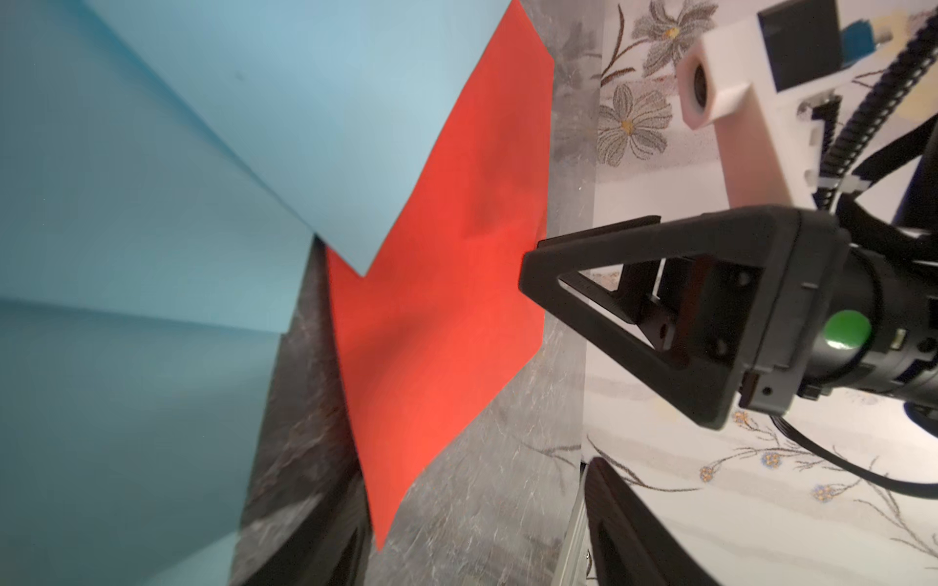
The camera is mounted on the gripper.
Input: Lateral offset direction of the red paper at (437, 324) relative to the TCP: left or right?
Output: left
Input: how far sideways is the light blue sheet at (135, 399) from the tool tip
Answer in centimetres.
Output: left 5.2 cm
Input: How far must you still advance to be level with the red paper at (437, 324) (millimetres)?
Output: 39 mm
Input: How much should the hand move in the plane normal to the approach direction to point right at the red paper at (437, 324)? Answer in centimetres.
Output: left 1.4 cm; up 2.3 cm
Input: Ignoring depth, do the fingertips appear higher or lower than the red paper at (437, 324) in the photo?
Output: lower
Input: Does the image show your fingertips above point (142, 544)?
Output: yes
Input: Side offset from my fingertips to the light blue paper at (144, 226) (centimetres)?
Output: left 5.0 cm
